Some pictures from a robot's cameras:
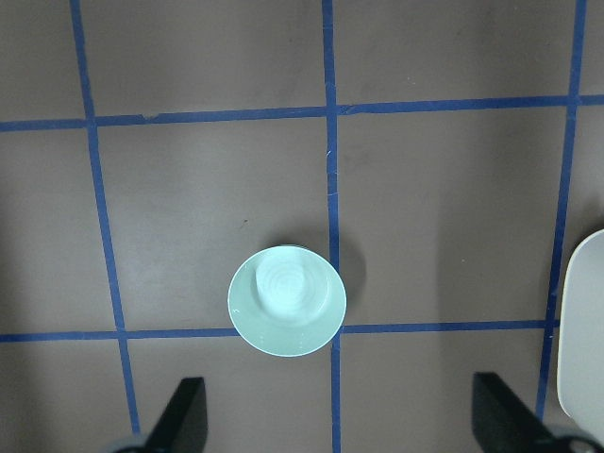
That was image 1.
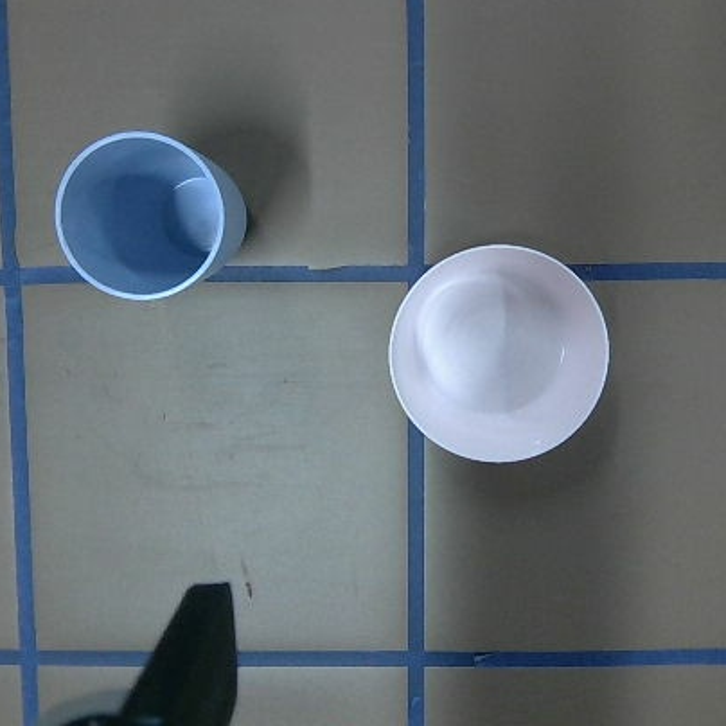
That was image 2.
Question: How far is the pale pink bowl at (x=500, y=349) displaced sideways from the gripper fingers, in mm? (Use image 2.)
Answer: right by 33 millimeters

